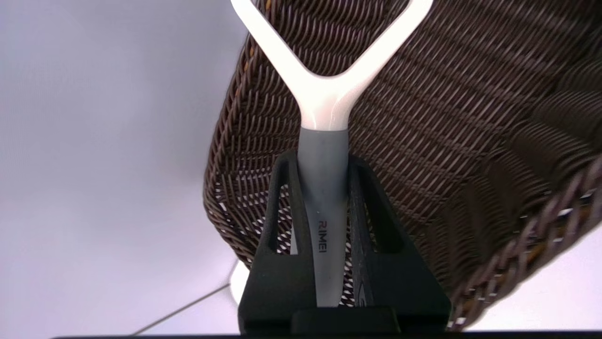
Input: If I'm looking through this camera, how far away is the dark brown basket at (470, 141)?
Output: approx. 21.3 cm
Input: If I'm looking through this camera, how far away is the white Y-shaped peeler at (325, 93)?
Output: approx. 10.2 cm
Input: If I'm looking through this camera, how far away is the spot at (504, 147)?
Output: approx. 19.6 cm
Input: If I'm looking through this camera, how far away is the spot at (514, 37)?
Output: approx. 18.9 cm
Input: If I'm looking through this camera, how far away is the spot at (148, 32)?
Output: approx. 15.6 cm
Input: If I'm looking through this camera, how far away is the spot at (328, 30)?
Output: approx. 22.4 cm
